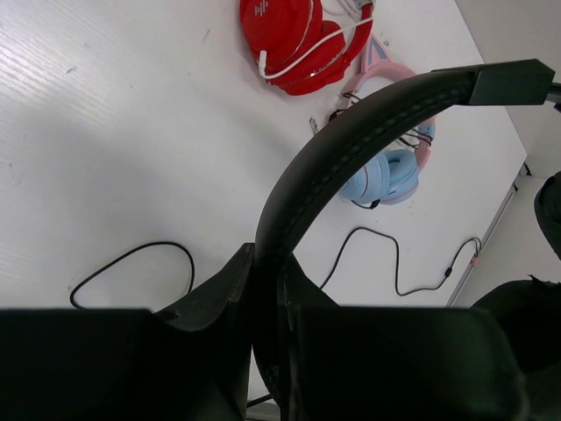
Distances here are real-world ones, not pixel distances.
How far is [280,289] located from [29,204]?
0.32 meters

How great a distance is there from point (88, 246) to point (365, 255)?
0.41m

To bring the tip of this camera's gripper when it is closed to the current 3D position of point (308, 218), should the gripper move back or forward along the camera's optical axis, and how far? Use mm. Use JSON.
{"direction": "back", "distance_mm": 49}

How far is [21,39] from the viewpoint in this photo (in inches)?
10.93

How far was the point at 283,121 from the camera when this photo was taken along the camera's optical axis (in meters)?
0.43

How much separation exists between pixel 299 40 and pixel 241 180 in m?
0.17

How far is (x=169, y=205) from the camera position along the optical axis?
379 millimetres

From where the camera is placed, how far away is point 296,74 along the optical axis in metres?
0.35

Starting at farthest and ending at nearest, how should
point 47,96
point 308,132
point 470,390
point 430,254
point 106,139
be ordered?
point 430,254 → point 308,132 → point 106,139 → point 47,96 → point 470,390

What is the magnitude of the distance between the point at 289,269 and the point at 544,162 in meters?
0.92

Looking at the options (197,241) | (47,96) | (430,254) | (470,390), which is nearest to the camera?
(470,390)

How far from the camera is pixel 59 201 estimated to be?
1.056 ft

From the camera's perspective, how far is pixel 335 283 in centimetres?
55.7

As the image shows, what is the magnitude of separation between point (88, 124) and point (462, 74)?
32.5cm

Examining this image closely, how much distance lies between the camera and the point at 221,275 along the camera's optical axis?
0.334 feet

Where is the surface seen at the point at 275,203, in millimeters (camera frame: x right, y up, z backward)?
(-1, 3, -104)

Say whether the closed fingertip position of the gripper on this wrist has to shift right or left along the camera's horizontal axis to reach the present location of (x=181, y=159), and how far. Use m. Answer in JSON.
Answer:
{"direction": "left", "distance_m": 0.101}

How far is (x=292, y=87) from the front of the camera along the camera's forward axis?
0.36 m

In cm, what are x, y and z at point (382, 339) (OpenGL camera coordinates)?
(1.0, -1.2, -3.2)

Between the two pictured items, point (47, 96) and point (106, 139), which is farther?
point (106, 139)

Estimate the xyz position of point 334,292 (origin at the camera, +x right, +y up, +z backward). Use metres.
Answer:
(0.083, -0.121, -0.530)

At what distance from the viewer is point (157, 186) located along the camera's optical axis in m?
0.37

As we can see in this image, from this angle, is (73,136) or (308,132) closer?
(73,136)

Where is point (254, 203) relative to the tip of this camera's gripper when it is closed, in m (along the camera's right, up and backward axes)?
(-0.027, 0.029, -0.287)

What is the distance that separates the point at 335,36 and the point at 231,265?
0.32 m

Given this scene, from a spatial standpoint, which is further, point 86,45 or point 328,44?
point 328,44

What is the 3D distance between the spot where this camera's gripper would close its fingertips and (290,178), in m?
0.06
